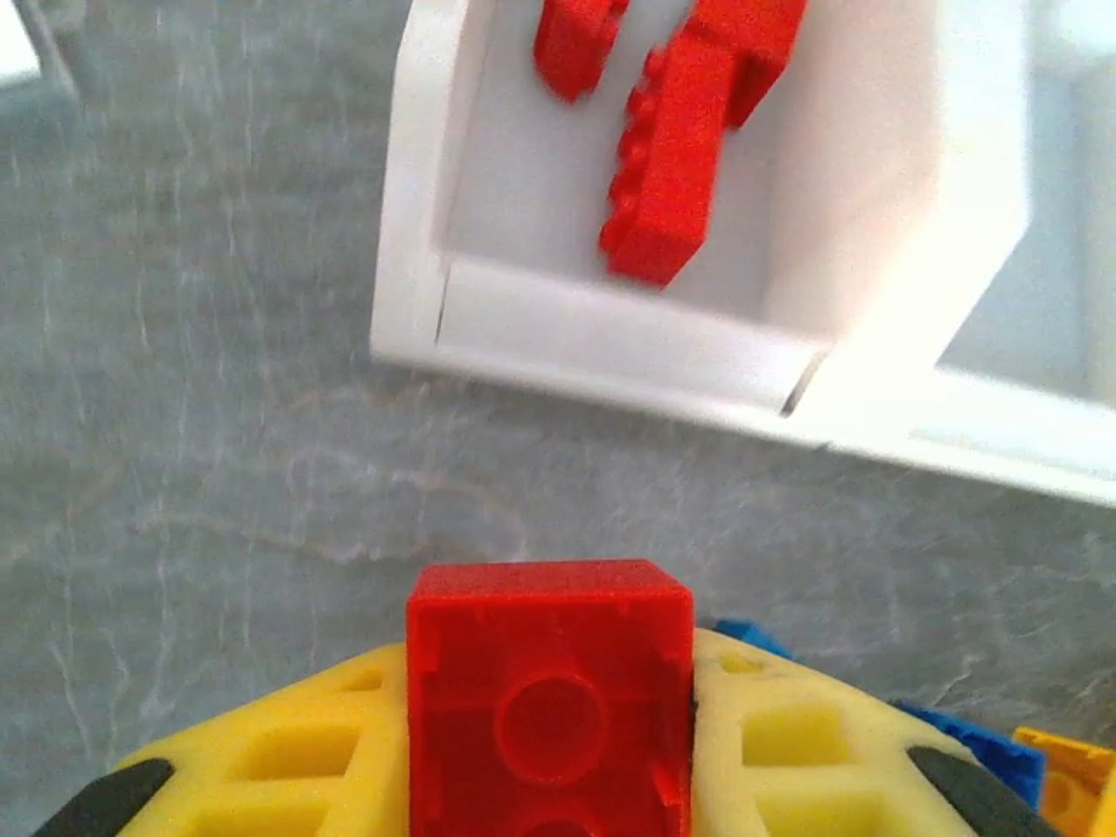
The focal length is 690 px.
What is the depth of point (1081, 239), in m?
0.24
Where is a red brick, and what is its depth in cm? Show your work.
Location: (550, 707)
Endpoints: (408, 698), (691, 698)
Size in the image = 691 − 408 = 283 px
Actual size ≈ 3.1 cm
Distance = focal length × actual size ÷ size in the image = 690 × 3.1 ÷ 283 = 7.6 cm
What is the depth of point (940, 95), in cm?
14.6
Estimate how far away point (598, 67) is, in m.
0.20
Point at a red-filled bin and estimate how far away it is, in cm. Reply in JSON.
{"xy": [602, 328], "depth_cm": 16.2}
